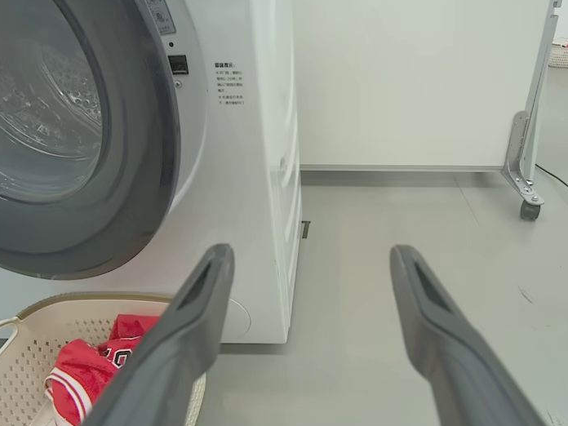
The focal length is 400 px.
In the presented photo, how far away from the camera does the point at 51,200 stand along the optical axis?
1.705 feet

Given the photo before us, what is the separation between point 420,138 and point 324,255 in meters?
0.445

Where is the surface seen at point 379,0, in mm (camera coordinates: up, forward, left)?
(490, 958, -220)

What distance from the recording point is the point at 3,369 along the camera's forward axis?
532 millimetres

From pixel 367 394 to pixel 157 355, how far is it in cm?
59.4

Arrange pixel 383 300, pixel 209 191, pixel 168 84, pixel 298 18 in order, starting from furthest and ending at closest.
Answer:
pixel 298 18 > pixel 383 300 > pixel 209 191 > pixel 168 84

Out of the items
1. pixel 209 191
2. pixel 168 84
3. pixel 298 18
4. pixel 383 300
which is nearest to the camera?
pixel 168 84

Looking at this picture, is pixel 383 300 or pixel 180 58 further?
pixel 383 300

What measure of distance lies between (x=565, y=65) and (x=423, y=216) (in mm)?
2538

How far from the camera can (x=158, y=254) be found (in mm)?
566

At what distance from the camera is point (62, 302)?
1.969 ft

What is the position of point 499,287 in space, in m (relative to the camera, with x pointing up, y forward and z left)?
(-0.150, 0.777, -0.434)

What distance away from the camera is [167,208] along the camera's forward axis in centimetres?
45.7

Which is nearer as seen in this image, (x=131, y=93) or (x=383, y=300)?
(x=131, y=93)

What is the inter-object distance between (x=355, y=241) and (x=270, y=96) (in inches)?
20.96

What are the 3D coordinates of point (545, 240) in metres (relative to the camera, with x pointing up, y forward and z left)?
(-0.063, 0.910, -0.616)

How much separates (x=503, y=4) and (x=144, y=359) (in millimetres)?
1129

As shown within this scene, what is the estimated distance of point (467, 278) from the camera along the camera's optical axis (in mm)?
808

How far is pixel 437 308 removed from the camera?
8.0cm

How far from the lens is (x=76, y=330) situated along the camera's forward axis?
614 millimetres

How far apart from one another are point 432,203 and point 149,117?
88.7 centimetres

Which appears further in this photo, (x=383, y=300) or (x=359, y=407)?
(x=383, y=300)

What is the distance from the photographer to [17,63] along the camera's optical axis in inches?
20.44
